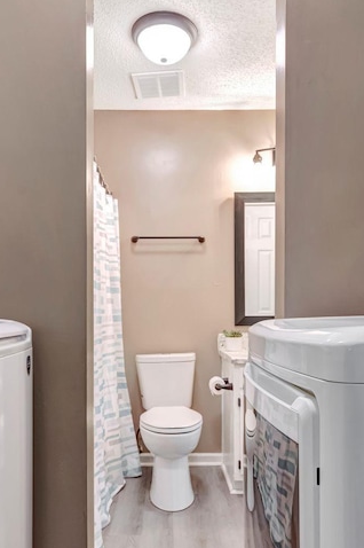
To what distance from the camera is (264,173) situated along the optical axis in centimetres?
340

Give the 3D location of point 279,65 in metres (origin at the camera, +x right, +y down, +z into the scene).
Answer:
(0.32, -0.68, 1.67)

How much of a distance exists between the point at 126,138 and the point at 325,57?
6.53 feet

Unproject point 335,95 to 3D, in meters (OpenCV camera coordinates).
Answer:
(0.49, -0.56, 1.59)

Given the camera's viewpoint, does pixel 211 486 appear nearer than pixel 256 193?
Yes

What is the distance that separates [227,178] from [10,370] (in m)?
2.49

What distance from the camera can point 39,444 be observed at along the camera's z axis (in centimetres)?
148

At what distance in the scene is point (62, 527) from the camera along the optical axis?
1.45 metres

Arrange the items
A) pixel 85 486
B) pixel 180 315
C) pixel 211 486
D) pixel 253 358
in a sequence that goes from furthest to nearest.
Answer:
1. pixel 180 315
2. pixel 211 486
3. pixel 85 486
4. pixel 253 358

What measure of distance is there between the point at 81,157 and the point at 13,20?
490mm

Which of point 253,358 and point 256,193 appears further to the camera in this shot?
point 256,193

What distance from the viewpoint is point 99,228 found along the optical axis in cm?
249

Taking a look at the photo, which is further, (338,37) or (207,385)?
(207,385)

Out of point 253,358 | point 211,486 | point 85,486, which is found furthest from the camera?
point 211,486

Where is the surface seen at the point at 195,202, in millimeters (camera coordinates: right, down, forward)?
(85, -479, 3368)

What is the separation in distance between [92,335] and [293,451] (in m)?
1.02

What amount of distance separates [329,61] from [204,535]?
2.02 meters

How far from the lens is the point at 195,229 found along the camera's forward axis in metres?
3.35

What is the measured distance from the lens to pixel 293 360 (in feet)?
2.72

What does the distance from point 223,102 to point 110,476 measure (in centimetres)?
248

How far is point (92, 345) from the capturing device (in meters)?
1.65

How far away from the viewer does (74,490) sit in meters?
1.47

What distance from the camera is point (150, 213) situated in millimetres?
3345
